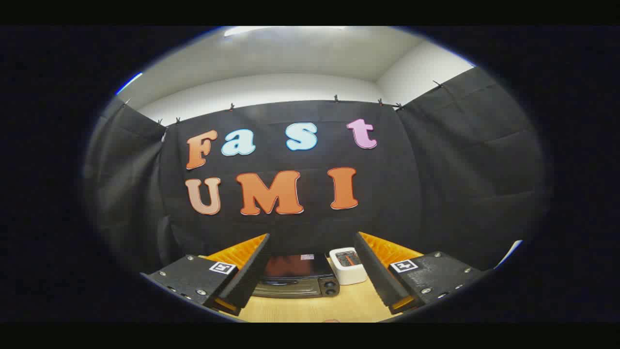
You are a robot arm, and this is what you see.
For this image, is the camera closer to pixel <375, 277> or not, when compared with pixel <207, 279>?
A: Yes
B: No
B
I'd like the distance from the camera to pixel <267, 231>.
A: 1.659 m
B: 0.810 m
B
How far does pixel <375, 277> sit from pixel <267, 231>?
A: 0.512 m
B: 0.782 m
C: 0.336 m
B
